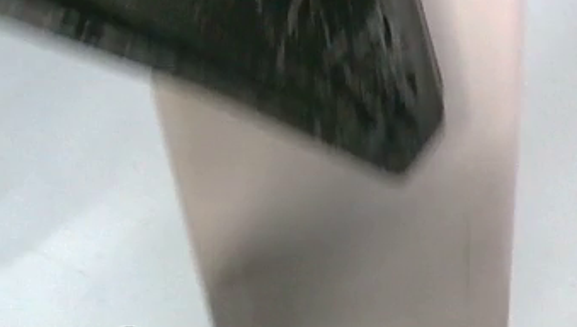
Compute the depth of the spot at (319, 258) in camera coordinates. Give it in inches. roughly 4.8 in
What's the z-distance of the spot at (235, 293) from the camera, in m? roughly 0.125 m
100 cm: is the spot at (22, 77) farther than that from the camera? no
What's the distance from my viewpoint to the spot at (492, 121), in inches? roughly 4.4 in
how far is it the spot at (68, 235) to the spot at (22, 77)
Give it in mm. roughly 117 mm
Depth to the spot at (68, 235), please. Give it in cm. roughly 44.0 cm
